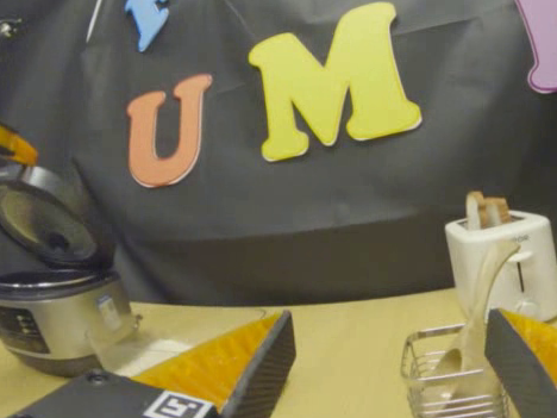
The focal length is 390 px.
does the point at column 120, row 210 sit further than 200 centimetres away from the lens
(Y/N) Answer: N
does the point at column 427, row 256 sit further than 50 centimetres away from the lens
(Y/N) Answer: Y
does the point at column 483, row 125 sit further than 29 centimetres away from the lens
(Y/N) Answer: Y
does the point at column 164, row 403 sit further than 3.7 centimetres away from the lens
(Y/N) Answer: Y
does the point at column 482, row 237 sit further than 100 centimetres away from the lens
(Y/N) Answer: N
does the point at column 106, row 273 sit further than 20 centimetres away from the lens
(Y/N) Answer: Y
